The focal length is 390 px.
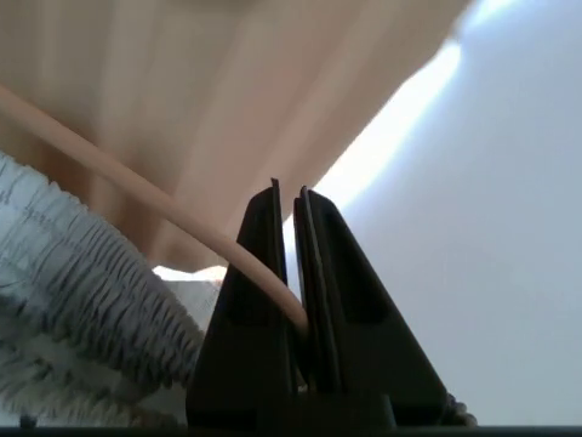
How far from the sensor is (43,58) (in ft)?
1.661

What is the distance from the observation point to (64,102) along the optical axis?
0.583 m

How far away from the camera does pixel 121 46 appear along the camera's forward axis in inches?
21.60

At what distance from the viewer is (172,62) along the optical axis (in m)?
0.612

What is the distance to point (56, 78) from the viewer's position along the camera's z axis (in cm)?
54.0
